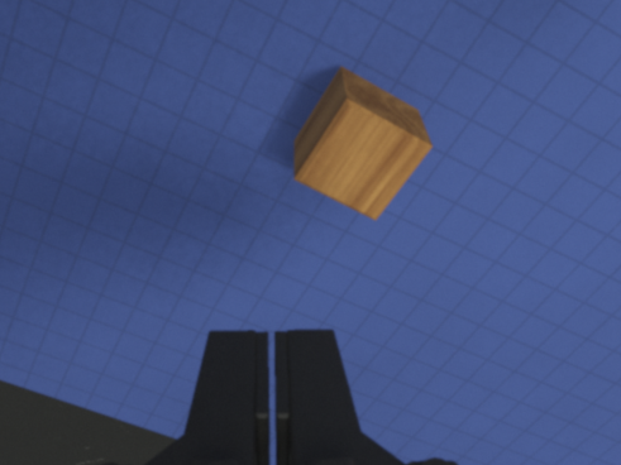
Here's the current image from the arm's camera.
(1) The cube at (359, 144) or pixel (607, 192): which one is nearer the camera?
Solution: the cube at (359, 144)
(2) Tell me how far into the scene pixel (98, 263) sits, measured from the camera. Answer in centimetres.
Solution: ~24.8 centimetres
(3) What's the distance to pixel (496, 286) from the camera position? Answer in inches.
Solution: ~10.1 inches
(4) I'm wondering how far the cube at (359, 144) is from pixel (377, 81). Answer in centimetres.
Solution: ~3.2 centimetres
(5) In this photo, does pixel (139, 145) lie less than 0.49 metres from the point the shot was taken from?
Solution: yes
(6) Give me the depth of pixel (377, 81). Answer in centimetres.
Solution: ~21.1 centimetres
